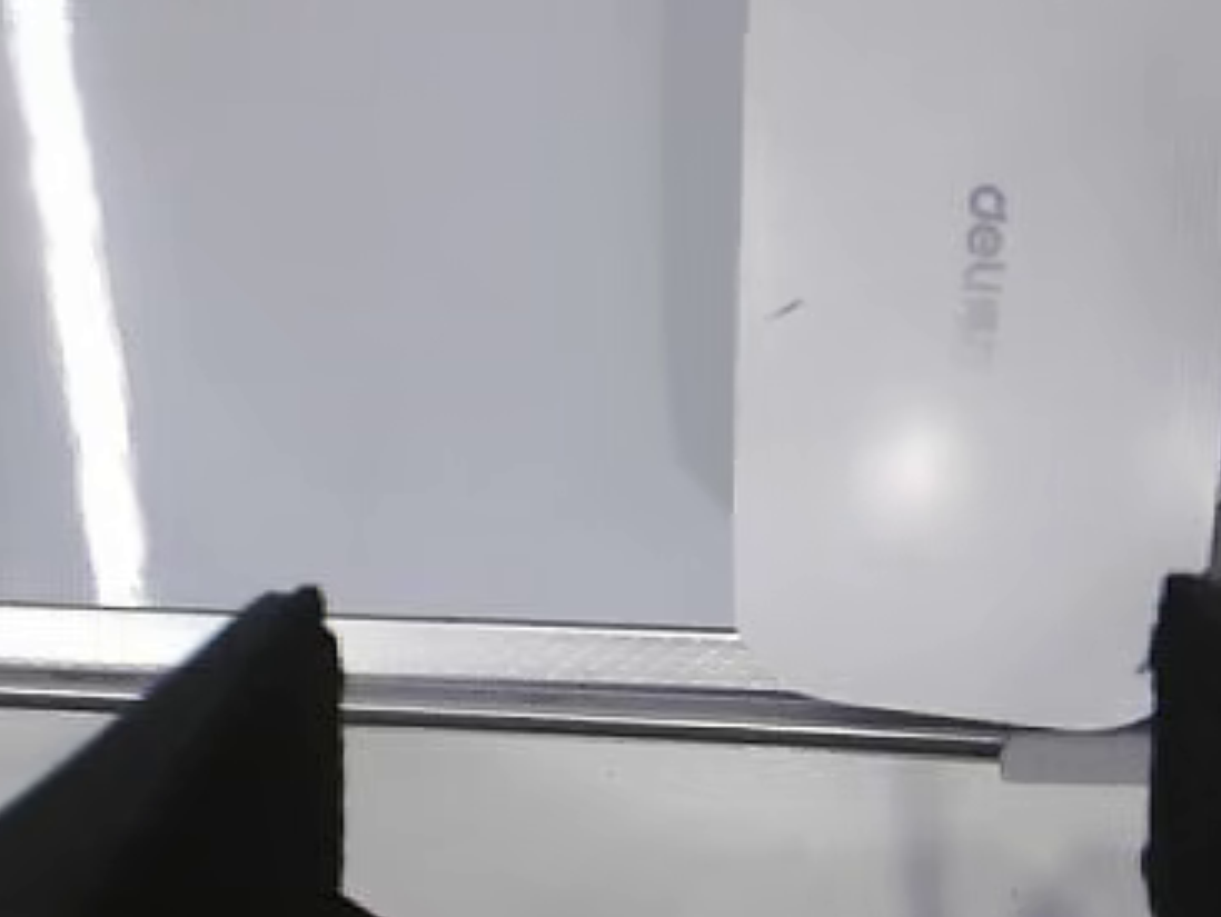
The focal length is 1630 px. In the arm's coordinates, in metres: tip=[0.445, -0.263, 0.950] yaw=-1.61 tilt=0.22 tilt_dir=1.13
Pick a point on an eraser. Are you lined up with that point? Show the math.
Eraser: pixel (1012, 241)
Going straight down, the gripper lands at: (872, 300)
Error right in the picture ≈ 0.017 m
Error up in the picture ≈ 0.009 m
Picture right, in the arm's axes = (cos(yaw), sin(yaw)) = (cos(-1.61), sin(-1.61)) = (-0.039, -0.999)
Picture up, in the arm's axes = (-sin(yaw), cos(yaw)) = (0.999, -0.039)
Move = error right × picture right + error up × picture up = 0.017 × (-0.039, -0.999) + 0.009 × (0.999, -0.039) = (0.008, -0.017) m
New position = tip + move = (0.445, -0.263) + (0.008, -0.017) = (0.453, -0.280) m
Distance to move = √(0.008² + (-0.017)²) = 0.019 m
Lined up (within 0.02 m)? 0.019 < 0.02, so yes
